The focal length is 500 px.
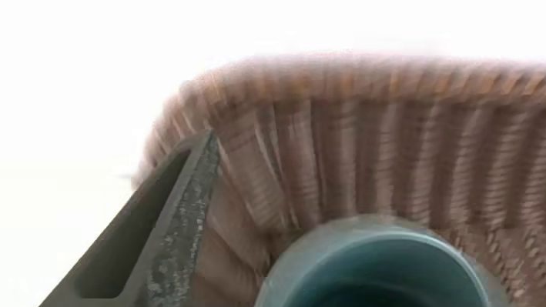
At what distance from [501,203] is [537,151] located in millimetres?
42

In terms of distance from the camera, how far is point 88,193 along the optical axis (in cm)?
33.4

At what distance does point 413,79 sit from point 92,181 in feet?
0.708

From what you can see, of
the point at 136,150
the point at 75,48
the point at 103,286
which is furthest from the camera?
the point at 136,150

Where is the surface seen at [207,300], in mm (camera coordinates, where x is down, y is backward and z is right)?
(63, -217, -27)

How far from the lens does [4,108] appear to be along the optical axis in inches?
10.89

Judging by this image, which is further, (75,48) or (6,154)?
(6,154)

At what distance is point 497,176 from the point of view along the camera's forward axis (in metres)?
0.242

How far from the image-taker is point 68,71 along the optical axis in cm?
24.7

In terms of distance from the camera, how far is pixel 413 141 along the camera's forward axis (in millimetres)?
230

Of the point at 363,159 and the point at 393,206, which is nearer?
the point at 363,159

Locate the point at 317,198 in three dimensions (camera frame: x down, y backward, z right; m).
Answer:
(0.024, -0.266, 0.025)

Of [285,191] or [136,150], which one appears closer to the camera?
[285,191]

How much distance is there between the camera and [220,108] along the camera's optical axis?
22.3 cm

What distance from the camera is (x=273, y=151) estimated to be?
24.2 centimetres

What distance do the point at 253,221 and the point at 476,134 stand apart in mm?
121

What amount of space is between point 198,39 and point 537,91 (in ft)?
0.487

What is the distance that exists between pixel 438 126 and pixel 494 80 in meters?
0.032

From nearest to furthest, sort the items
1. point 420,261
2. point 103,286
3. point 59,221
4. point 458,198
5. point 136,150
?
point 103,286 < point 420,261 < point 458,198 < point 136,150 < point 59,221

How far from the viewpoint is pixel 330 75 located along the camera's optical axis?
0.217m

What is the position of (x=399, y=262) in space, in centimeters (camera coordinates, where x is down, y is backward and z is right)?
(3.9, -17.4, 4.6)

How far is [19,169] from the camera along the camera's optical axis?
32.6 cm

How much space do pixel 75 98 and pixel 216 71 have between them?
76 millimetres
